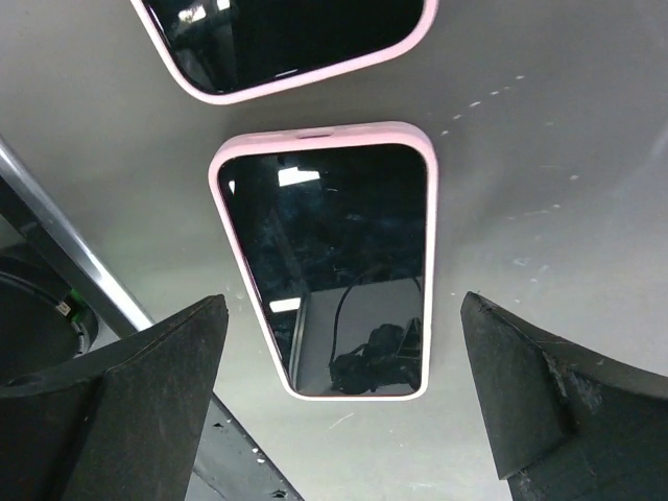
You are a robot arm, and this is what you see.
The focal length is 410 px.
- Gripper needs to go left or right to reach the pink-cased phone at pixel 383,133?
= right
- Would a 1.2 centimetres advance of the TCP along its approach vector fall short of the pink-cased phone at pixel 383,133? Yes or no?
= yes
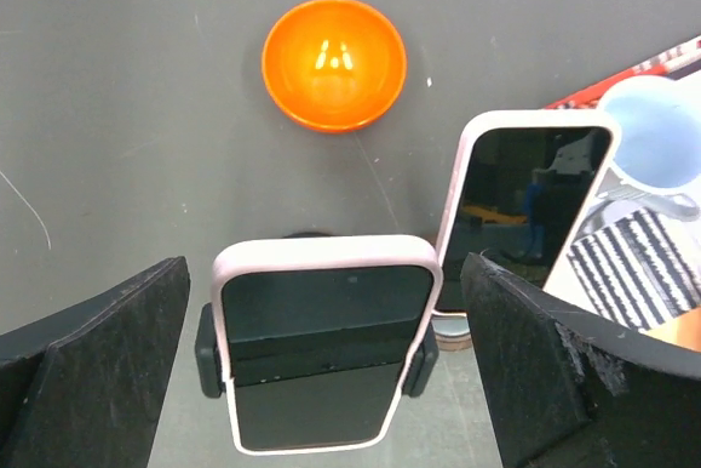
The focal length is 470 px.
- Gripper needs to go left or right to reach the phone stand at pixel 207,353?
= left
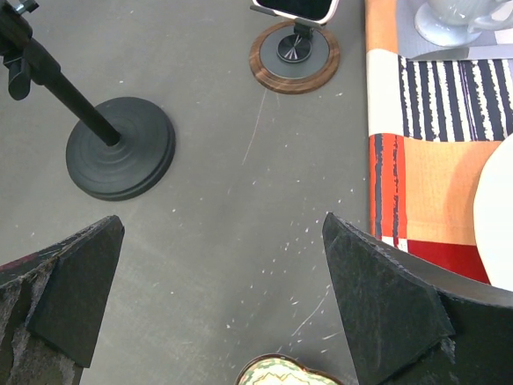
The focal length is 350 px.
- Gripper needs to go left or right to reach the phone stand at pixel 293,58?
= right
